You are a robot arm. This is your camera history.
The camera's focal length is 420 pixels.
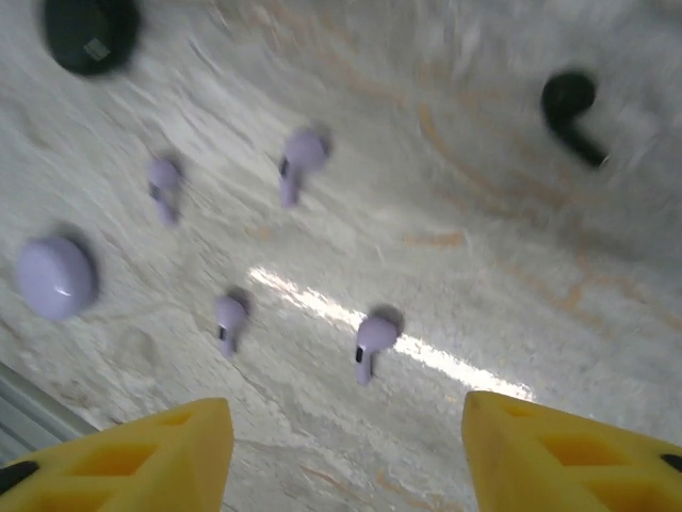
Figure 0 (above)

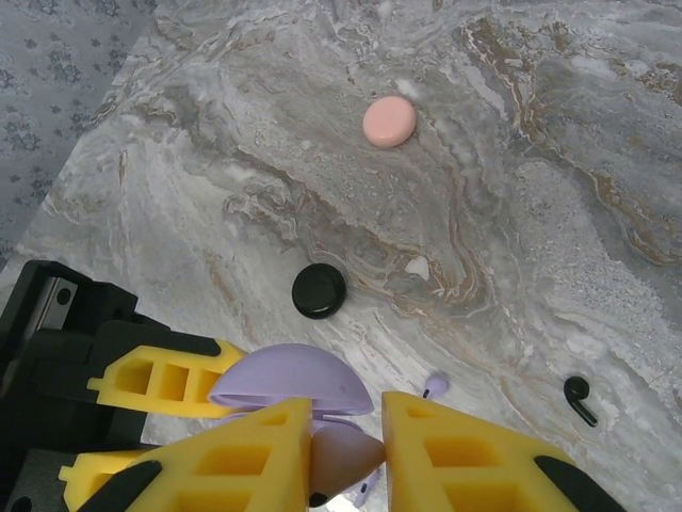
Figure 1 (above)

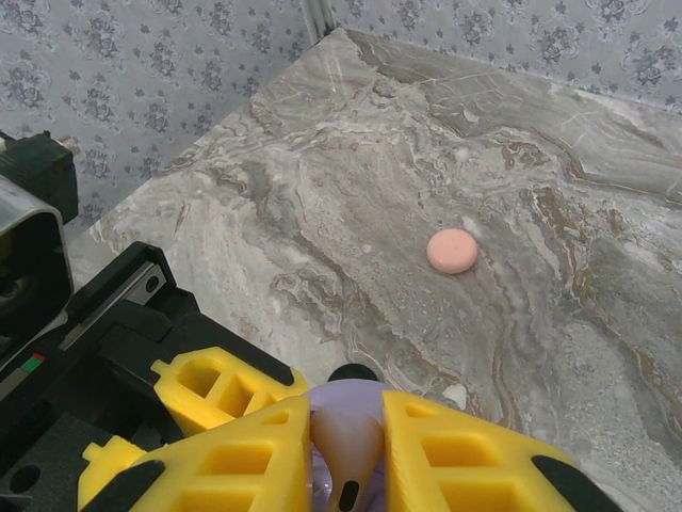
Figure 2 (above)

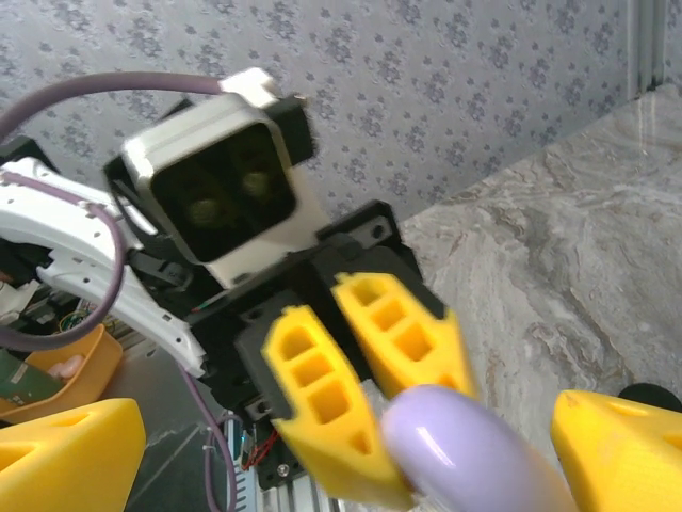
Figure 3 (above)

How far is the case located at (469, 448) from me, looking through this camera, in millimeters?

81

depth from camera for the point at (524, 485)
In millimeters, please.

76

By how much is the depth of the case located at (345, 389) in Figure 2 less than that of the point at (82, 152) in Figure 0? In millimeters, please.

126

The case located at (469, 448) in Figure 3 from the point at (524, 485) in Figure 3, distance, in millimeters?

11

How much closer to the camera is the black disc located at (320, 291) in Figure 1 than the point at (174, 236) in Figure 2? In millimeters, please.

181

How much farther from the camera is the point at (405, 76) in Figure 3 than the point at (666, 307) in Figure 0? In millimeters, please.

519

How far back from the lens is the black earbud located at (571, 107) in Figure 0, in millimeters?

130

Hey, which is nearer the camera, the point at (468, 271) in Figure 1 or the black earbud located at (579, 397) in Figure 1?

black earbud located at (579, 397) in Figure 1

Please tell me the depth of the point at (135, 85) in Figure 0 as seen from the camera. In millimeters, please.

202

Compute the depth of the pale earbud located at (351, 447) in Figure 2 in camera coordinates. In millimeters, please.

87

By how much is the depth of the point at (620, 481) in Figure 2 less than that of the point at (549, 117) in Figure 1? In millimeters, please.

49

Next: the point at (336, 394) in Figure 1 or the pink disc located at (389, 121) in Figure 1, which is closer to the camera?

point at (336, 394) in Figure 1

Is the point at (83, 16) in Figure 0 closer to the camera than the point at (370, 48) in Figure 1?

Yes

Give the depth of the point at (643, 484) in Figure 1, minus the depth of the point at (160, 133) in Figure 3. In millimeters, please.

136

